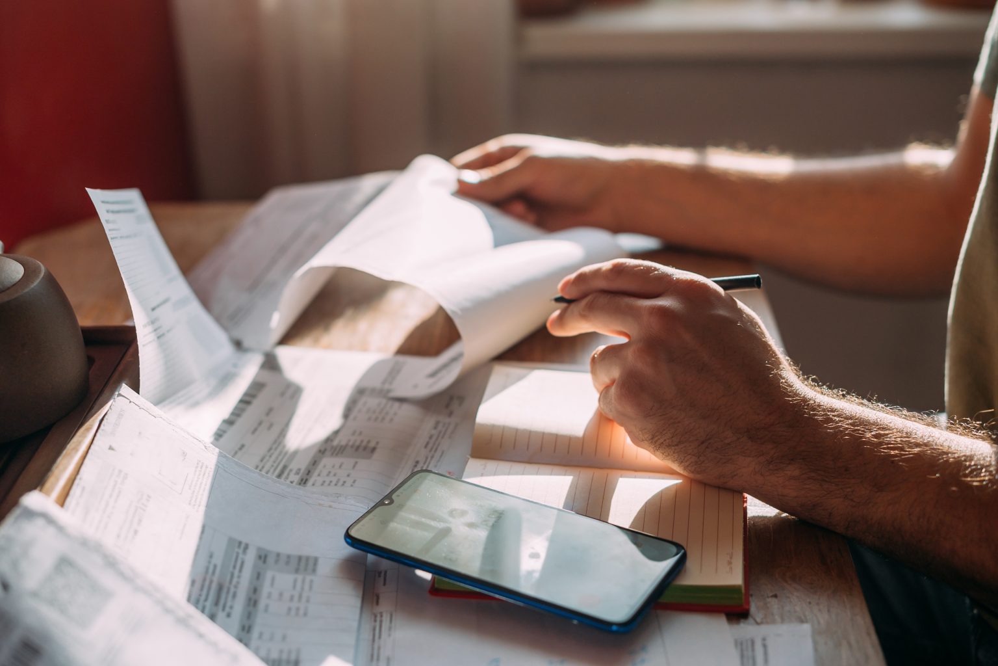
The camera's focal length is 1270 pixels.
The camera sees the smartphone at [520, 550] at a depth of 0.574 m.
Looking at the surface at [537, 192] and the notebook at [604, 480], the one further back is the surface at [537, 192].
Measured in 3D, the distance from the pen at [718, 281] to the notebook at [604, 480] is 0.146 m.
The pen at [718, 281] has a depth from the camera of 0.711 m.
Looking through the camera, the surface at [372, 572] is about 0.585 m away.
